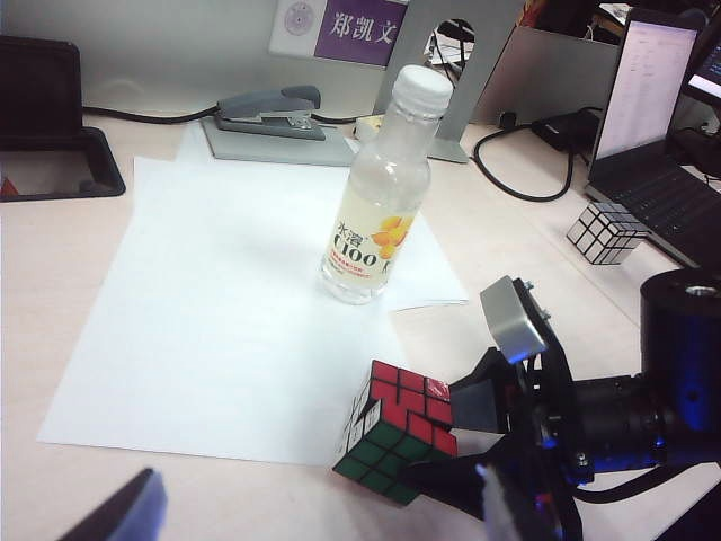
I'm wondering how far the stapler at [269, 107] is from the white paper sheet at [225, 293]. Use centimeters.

roughly 28.2 centimeters

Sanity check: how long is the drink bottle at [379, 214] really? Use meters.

roughly 0.204 meters

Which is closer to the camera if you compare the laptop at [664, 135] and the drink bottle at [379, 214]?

the drink bottle

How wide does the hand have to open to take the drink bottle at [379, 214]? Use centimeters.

roughly 6.2 centimeters

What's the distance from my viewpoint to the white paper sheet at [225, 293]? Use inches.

roughly 16.7 inches

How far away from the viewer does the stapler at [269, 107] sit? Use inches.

roughly 24.0 inches

